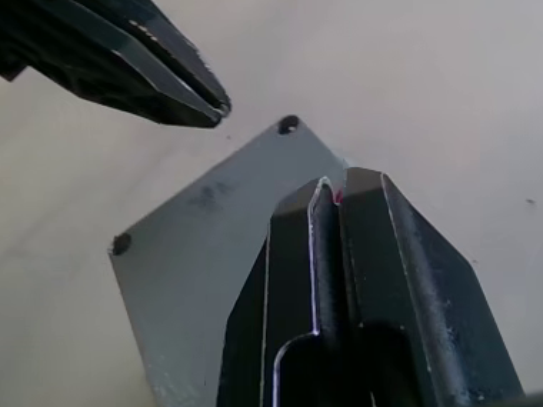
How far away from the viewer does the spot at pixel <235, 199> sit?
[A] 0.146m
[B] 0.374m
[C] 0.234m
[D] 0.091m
[A]
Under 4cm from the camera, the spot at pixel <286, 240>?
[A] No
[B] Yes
[A]
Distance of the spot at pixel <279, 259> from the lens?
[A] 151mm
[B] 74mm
[B]
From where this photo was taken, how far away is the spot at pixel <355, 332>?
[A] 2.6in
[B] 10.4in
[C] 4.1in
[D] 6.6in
[A]
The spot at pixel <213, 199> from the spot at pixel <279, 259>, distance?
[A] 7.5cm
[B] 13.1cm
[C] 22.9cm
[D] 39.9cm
[A]
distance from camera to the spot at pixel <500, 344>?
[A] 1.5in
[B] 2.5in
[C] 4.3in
[B]
